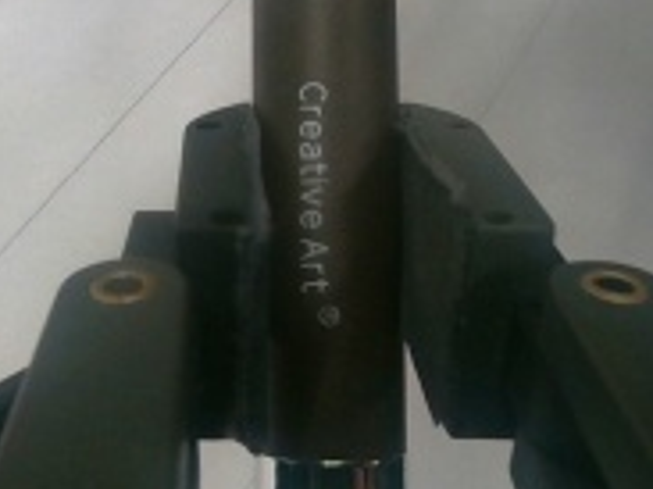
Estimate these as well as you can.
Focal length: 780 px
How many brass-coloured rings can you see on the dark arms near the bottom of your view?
I can see two brass-coloured rings.
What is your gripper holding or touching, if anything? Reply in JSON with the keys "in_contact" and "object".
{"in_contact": true, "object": "dark cylinder with white lettering"}
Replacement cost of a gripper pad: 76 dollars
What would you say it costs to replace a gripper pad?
Replacing a gripper pad costs 76 dollars.
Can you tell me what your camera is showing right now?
I see a dark cylindrical object with white lettering on it, positioned between the two dark jaws of a gripper, against a pale grey surface with thin lines.
Can you measure the long round handle seen at (x=330, y=87) to the point at (x=108, y=369)? Report lengths in mm.
42
